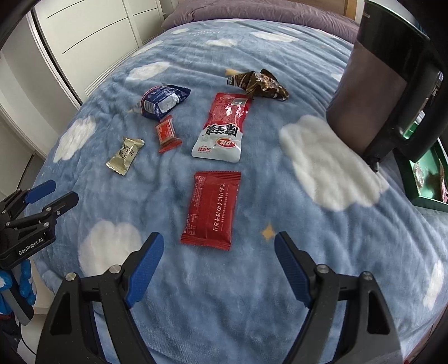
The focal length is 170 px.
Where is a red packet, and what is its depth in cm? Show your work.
Location: (213, 198)
Opposite edges: (205, 245), (216, 171)
Size in pixels = √((216 − 205)² + (245 − 171)²) = 75 px
Actual size ≈ 8.7 cm
Distance from the camera = focal length × actual size / size in pixels = 170 × 8.7 / 75 = 19.7 cm
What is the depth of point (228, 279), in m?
0.159
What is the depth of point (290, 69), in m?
0.298
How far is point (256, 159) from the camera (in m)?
0.208
